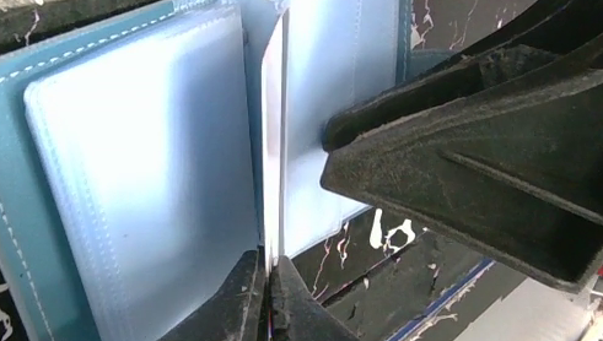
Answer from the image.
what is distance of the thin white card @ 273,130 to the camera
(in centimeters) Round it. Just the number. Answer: 15
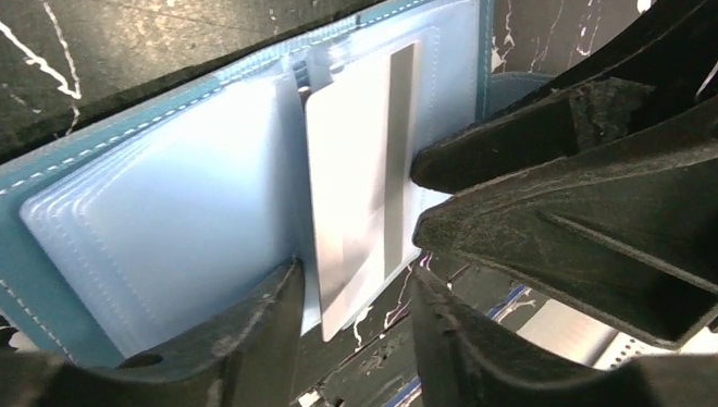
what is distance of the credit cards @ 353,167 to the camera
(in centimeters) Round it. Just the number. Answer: 14
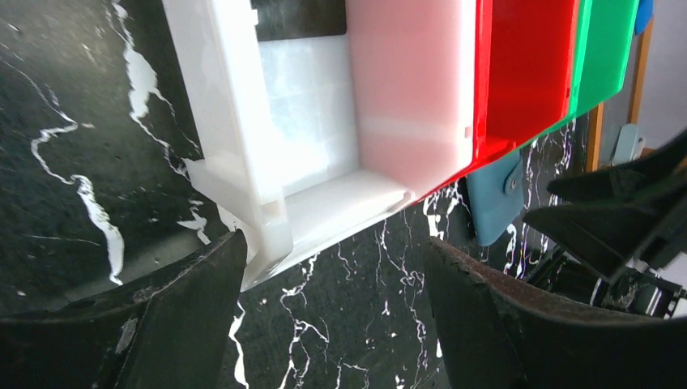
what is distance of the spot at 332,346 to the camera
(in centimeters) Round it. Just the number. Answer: 27
